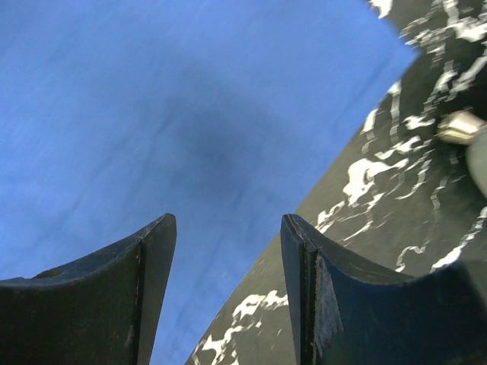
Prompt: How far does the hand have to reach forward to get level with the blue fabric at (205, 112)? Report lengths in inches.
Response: 3.8 inches

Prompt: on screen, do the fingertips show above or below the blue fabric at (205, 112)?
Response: below

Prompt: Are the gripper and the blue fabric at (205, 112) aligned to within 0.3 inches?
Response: no

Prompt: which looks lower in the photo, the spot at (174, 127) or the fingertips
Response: the fingertips

